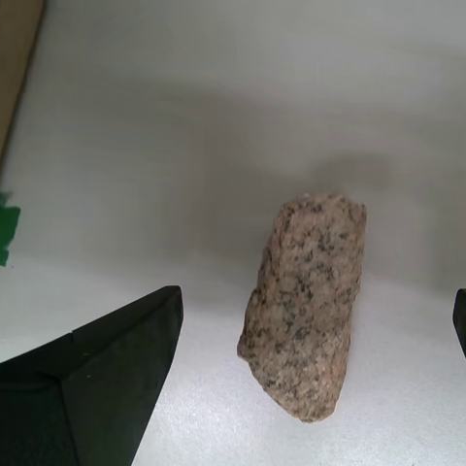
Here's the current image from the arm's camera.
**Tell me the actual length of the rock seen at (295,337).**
6 cm

